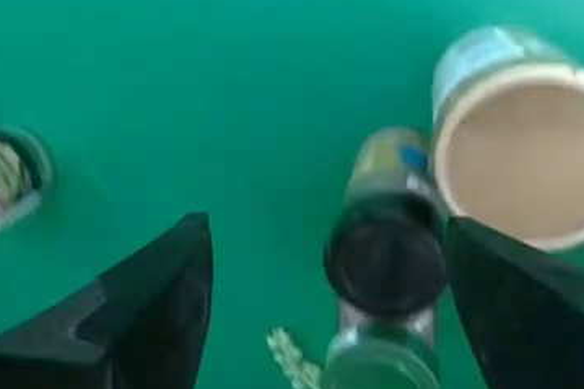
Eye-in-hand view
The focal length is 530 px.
Question: If someone blew on the tan-lidded jar @ (537, 144) from the side facing the middle of the photo, which way would it drift in the image, left or right?
Answer: right

Question: From the camera's view, does putting your hand on the left side of the dark-lidded jar @ (383, 256) and pushing move the dark-lidded jar @ (383, 256) toward the tan-lidded jar @ (537, 144)?
Answer: yes

Question: If your eyes travel up the frame, which of the tan-lidded jar @ (537, 144) or the dark-lidded jar @ (383, 256) is the final one they meet?
Answer: the tan-lidded jar

